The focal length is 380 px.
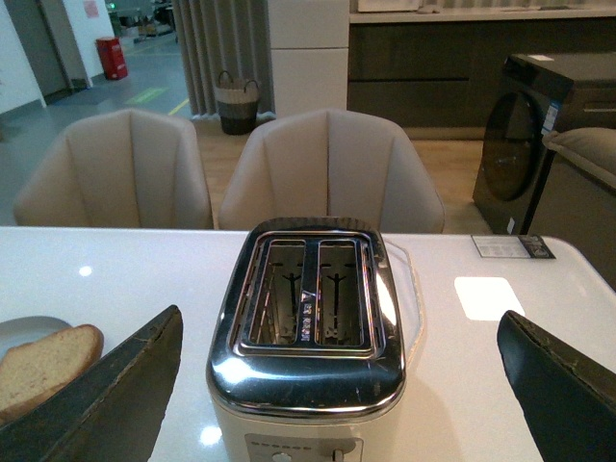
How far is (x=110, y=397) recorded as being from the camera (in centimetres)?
6.9

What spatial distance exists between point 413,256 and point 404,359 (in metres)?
0.440

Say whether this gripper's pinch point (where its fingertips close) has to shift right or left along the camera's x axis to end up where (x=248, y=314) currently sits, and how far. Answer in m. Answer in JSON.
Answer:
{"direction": "left", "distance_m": 0.059}

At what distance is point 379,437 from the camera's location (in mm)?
281

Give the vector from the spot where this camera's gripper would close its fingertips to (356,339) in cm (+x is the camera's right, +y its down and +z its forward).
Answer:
(3.3, 6.5, 22.2)

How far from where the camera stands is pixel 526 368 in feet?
0.290

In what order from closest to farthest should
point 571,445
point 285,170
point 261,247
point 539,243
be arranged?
point 571,445 < point 261,247 < point 539,243 < point 285,170

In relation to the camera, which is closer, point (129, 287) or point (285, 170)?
point (129, 287)

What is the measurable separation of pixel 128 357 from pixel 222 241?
71.2cm

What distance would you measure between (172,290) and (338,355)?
1.434 feet

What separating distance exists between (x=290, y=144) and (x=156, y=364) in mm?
841

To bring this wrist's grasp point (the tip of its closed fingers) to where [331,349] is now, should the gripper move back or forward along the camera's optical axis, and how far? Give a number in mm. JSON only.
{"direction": "forward", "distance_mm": 191}

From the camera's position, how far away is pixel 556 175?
157.5cm

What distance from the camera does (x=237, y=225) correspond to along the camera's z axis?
2.750 feet

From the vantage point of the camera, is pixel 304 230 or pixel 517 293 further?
pixel 517 293

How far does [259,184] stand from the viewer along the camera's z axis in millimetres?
874

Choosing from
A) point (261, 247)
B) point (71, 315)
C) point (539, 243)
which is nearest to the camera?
point (261, 247)

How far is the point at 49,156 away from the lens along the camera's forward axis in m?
0.921

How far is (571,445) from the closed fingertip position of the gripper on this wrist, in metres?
0.055

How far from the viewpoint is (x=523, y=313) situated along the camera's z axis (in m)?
0.588

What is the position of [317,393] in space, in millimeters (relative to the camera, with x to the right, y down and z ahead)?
(6, 108, 263)

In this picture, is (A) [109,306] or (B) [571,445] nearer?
(B) [571,445]

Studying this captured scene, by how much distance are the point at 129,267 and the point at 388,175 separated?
588 mm

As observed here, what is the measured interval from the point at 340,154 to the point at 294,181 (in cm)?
12.7

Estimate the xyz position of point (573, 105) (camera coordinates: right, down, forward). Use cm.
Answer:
(105.1, -51.6, 150.4)

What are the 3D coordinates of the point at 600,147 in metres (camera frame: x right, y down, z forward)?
(1.015, -0.305, 1.319)

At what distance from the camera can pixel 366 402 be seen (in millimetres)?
259
